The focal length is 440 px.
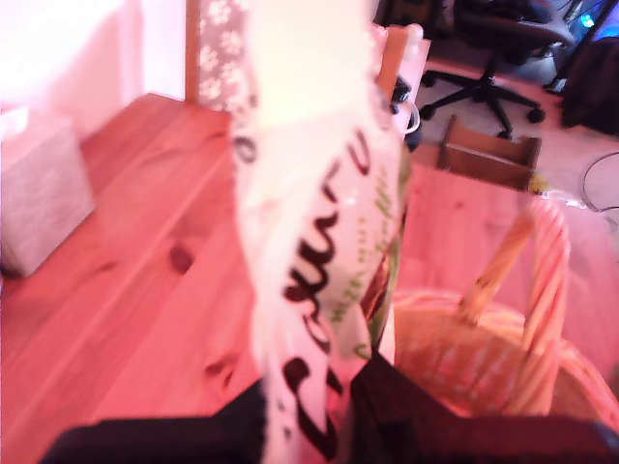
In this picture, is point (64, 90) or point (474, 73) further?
point (474, 73)

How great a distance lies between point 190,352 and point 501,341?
10.90 inches

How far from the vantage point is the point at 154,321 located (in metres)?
0.43

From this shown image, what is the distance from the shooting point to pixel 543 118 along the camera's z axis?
234.5 centimetres

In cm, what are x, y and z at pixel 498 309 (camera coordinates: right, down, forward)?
(14.4, 5.7, 34.7)

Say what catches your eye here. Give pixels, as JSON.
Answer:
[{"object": "office chair", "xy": [504, 49]}]

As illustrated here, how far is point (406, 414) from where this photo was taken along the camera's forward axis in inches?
3.08

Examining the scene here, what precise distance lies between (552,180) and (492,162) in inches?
14.82

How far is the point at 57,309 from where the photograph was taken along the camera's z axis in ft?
1.42

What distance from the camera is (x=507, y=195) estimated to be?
65.3 cm

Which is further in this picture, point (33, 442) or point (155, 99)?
point (155, 99)

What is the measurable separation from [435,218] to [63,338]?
0.46 metres

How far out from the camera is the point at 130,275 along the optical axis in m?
0.47

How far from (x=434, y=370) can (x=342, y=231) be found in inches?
13.76

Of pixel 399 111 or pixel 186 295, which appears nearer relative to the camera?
pixel 186 295

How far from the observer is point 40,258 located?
460 mm

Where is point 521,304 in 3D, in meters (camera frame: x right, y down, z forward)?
(0.238, 0.078, 0.508)

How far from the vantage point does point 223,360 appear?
0.41m
